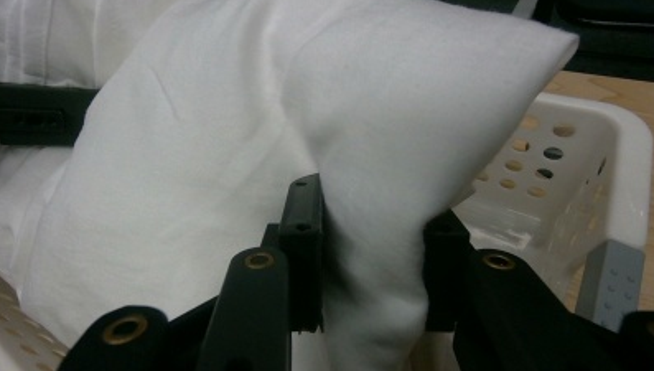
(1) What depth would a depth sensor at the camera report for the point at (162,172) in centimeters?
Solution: 12.8cm
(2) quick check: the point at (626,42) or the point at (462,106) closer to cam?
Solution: The point at (462,106)
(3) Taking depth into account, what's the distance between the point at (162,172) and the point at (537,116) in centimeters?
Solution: 16.5cm
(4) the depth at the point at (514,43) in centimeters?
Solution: 7.1cm
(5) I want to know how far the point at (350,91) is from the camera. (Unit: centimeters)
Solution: 8.6cm
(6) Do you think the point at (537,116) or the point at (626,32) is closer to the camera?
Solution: The point at (537,116)
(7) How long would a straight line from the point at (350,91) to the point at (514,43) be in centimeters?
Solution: 3.5cm
